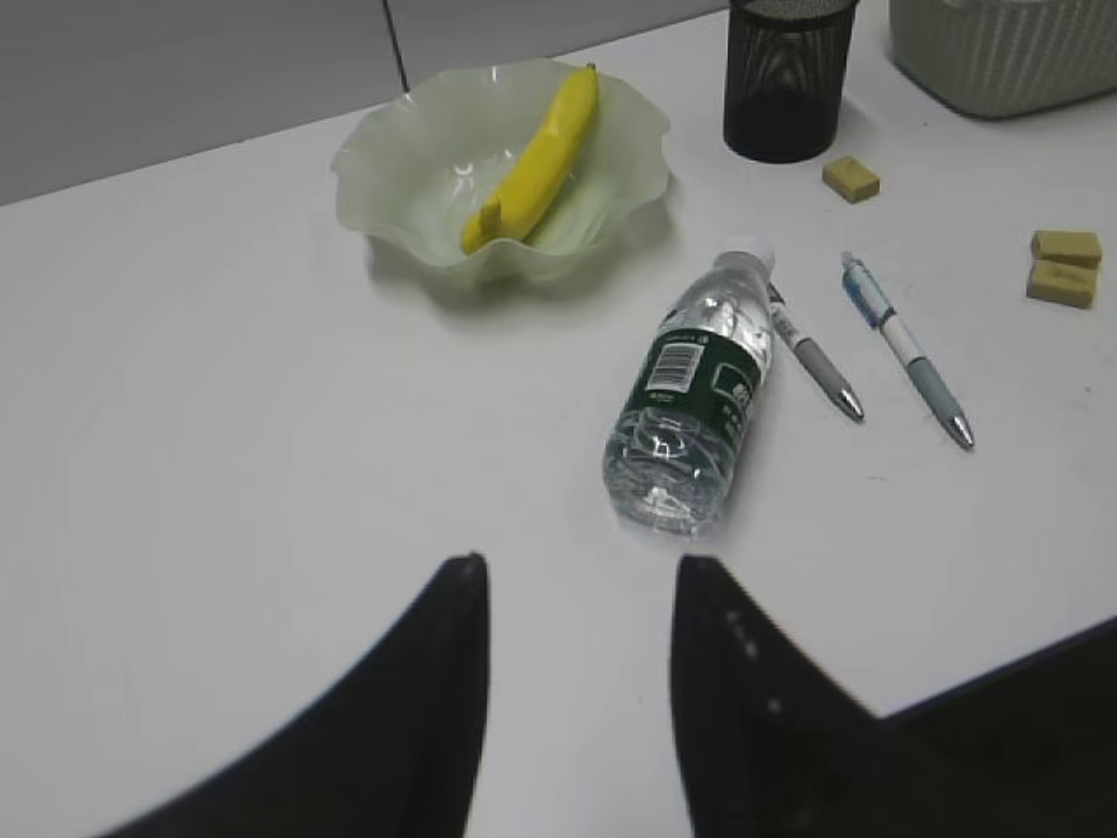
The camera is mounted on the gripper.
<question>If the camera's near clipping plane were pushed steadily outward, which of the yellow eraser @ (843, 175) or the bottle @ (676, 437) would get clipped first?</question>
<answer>The bottle.</answer>
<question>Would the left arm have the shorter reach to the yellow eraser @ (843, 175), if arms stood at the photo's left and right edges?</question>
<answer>No.</answer>
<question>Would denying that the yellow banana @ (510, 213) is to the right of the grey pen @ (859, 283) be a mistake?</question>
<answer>No.</answer>
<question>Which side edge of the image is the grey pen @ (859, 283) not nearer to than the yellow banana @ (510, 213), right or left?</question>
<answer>Left.</answer>
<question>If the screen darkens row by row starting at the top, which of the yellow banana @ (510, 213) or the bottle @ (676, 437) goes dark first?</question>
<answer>The yellow banana.</answer>
